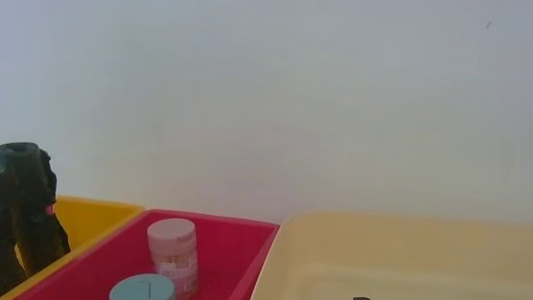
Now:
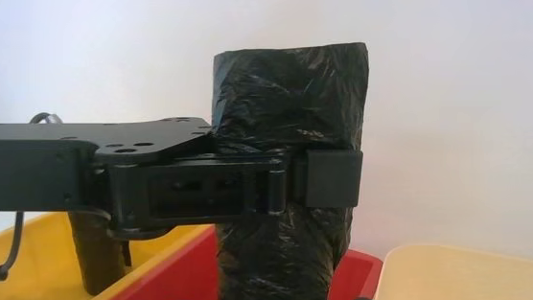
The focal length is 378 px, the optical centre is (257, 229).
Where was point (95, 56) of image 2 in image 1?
[20, 73]
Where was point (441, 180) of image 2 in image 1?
[325, 161]
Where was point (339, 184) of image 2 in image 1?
moved
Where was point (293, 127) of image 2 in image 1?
moved
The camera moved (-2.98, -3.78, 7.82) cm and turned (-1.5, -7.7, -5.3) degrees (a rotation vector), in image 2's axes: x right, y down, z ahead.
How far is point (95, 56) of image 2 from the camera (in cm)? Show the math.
Match in image 1: (20, 73)
Lens distortion: small
Corrected for the turn = (20, 73) rotated by (1.5, 7.7, 5.3) degrees = (98, 55)
Parallax in x = 98 - 95 = 3 px, too small to triangulate
Depth ≈ 54.4 cm
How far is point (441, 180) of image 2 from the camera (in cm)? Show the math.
Match in image 1: (325, 161)
Lens distortion: small
Corrected for the turn = (325, 161) rotated by (1.5, 7.7, 5.3) degrees = (386, 157)
Parallax in x = 386 - 441 = -55 px
Pixels from centre = 386 - 257 = 129 px
Depth = (focal length * move right - pixels from centre * move ahead) / parallax = (378 * (-2.98) - 129 * 7.82) / (-55) = (-1126.44 - 1008.78) / (-55) = -2135.22 / (-55) = 38.8 cm
